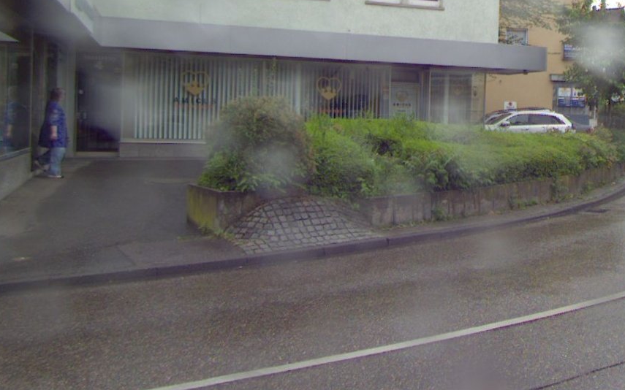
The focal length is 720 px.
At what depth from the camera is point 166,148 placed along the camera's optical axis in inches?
740

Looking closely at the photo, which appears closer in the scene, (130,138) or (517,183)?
(517,183)

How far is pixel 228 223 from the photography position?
370 inches

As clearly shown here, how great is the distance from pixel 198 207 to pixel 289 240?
1376 millimetres

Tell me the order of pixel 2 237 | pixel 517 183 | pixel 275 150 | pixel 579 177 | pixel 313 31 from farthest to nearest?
pixel 313 31 > pixel 579 177 > pixel 517 183 > pixel 275 150 > pixel 2 237

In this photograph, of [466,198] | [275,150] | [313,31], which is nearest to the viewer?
[275,150]

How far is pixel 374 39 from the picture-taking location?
18565 millimetres

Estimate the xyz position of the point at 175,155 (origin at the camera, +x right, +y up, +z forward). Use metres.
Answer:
(-3.34, 0.96, 18.75)

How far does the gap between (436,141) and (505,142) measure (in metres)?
1.70

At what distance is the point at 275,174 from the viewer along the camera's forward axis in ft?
32.3

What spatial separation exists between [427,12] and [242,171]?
11.8 m

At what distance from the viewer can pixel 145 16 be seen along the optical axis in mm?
17527

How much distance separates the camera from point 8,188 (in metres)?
11.8

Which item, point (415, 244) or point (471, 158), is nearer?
point (415, 244)

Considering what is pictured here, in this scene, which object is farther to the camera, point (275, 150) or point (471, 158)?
point (471, 158)

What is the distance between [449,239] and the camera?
11.2 metres

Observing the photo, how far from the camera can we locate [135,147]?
1865cm

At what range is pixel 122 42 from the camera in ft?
59.8

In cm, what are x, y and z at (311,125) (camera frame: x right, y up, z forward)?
(1, 98, 1063)

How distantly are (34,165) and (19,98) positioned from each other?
1.37m

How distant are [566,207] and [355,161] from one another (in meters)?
4.43

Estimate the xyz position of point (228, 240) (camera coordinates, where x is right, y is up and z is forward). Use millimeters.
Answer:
(-974, -521, 9090)

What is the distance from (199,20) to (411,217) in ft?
30.8
